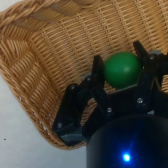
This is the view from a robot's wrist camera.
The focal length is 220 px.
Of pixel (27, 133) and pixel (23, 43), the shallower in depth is pixel (23, 43).
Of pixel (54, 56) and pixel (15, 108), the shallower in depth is pixel (54, 56).
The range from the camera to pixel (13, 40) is 27 centimeters.
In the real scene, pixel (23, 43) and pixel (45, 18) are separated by 4 centimeters, point to point.
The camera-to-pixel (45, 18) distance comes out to 27 centimeters.
